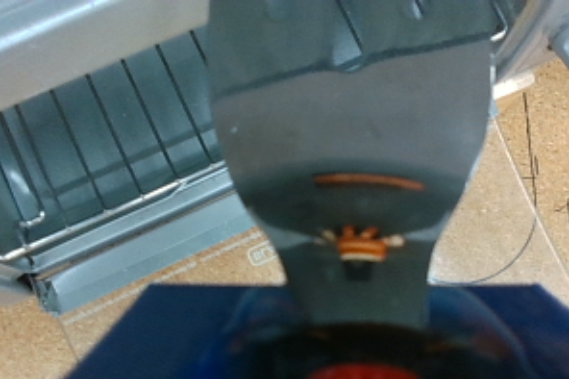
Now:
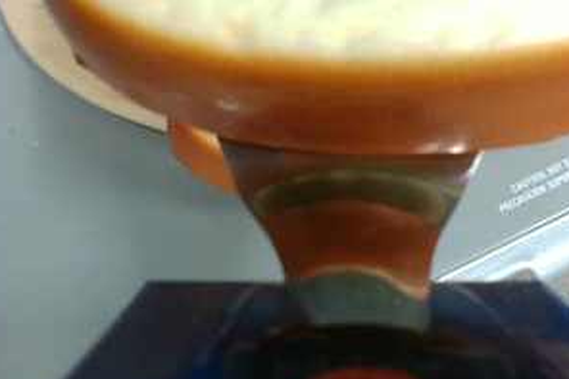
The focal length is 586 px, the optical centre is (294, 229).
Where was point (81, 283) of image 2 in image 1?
out of view
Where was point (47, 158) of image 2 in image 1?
out of view
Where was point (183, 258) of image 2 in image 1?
out of view
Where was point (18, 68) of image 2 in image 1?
out of view
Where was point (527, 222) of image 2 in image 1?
out of view
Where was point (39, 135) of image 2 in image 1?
out of view
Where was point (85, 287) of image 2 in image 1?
out of view
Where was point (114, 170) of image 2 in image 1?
out of view
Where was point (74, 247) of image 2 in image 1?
out of view
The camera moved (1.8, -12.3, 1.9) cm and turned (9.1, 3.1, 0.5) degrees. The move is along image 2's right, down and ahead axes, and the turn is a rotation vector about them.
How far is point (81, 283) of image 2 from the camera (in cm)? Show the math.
Same point in image 1: out of view, so can't triangulate
Depth by eye ~ 17.7 cm
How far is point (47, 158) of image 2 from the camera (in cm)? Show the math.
Same point in image 1: out of view, so can't triangulate
Depth by eye ~ 18.9 cm
